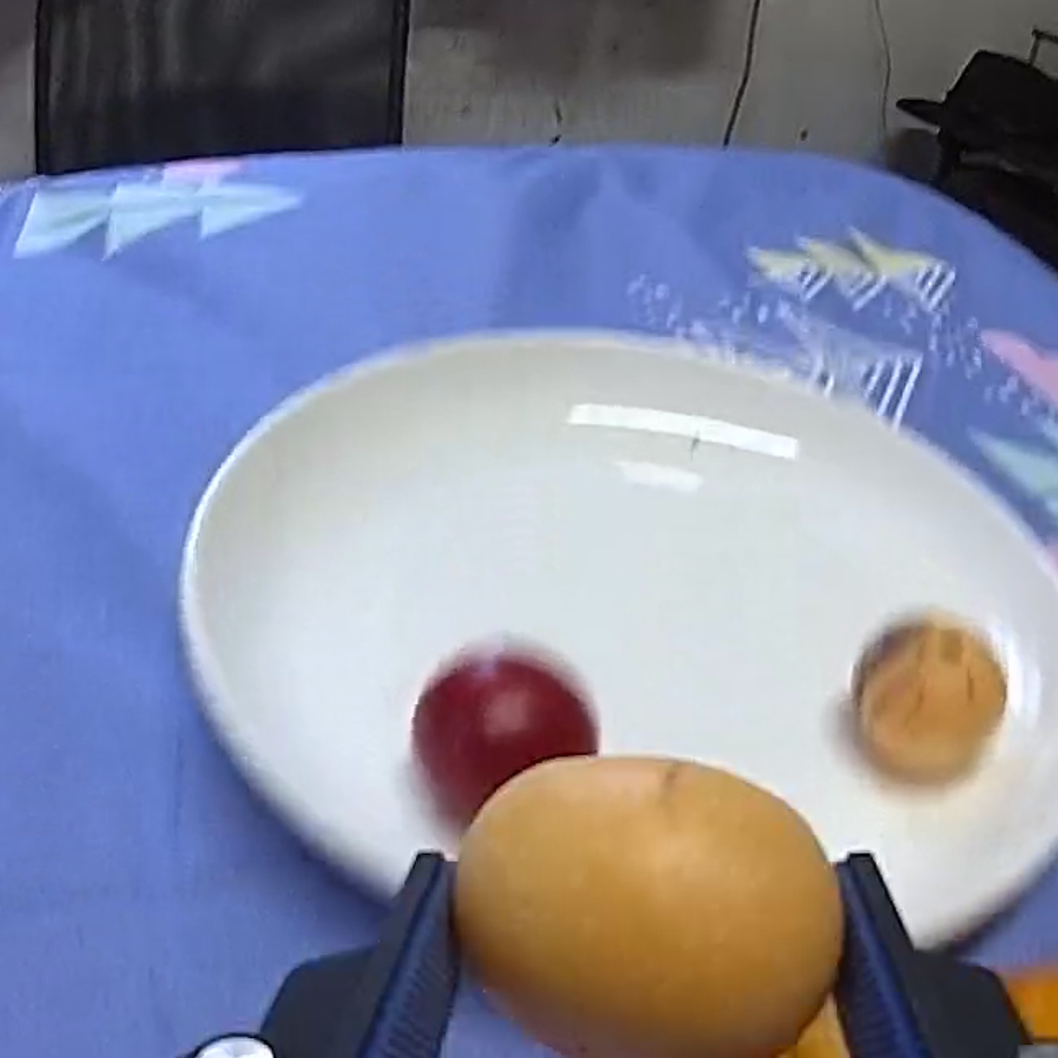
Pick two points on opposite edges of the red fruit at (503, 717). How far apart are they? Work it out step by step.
True span ≈ 3.8 cm
Opposite edges: (417, 766), (571, 679)
Apparent span = sqrt((571 - 417)^2 + (766 - 679)^2) = 177 px
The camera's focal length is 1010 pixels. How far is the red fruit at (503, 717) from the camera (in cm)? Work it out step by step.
Depth = focal length * true span / apparent span = 1010 * 3.8 / 177 = 21.7 cm
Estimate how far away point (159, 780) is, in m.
0.225
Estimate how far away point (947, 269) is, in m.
0.564
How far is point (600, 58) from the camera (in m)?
1.319
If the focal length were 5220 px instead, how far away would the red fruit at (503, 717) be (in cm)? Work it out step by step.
Depth = focal length * true span / apparent span = 5220 * 3.8 / 177 = 112.1 cm
